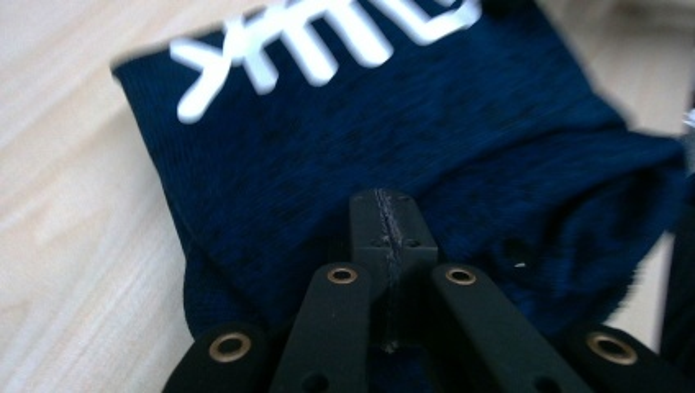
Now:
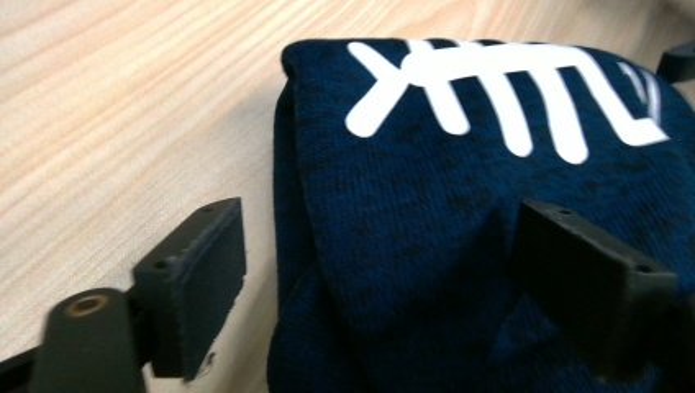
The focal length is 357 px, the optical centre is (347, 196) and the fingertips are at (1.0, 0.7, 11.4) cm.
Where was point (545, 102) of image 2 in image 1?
[344, 30]
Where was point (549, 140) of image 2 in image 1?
[351, 57]
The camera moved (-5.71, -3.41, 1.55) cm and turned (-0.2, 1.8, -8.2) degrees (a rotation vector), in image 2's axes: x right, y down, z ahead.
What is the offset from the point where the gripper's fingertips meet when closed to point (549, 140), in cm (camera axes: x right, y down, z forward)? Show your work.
In image 1: (351, 57)
Lens distortion: small
Without the rotation = (351, 57) rotated by (0.2, -1.8, 8.2) degrees = (360, 57)
Shift in x = 360 − 549 = -189 px
Pixels from centre = 360 − 347 = 13 px
Depth = (focal length × move right − pixels from centre × move ahead) ÷ shift = (357 × (-5.71) − 13 × 1.55) ÷ (-189) = (-2038.47 − 20.15) ÷ (-189) = -2058.62 ÷ (-189) = 10.9 cm
Right of the camera = (x − centre x) × depth ÷ focal length = (549 − 347) × 10.9 ÷ 357 = 6.2 cm
Down from the camera = (y − centre y) × depth ÷ focal length = (140 − 196) × 10.9 ÷ 357 = -1.7 cm
Offset = (right, down, depth) − fingertips = (6.2, -1.7, 10.9) − (1.0, 0.7, 11.4) = (5.2, -2.4, -0.5) cm
Is that point where the fingertips would close? no
